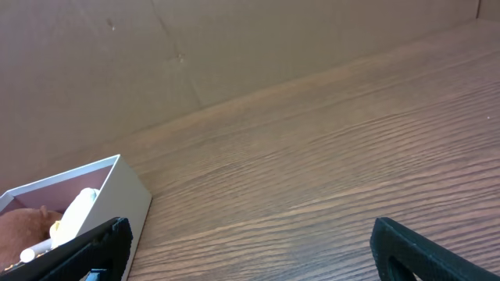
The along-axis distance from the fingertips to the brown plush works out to 17.9 centimeters.
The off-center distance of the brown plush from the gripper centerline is 29.2 centimeters to the left.
